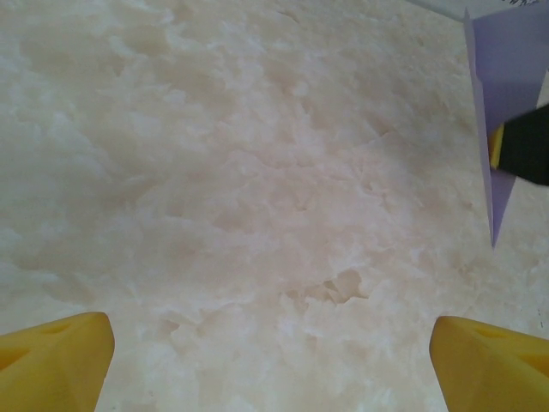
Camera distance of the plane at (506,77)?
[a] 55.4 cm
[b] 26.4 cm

b

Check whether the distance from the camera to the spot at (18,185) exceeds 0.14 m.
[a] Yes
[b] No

a

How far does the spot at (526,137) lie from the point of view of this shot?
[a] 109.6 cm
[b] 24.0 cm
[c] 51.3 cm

b

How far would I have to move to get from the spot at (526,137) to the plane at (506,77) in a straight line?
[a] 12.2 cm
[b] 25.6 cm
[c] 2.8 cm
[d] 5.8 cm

d

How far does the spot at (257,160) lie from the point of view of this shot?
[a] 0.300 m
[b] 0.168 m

a

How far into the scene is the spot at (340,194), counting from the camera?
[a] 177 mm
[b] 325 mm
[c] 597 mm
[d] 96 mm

b

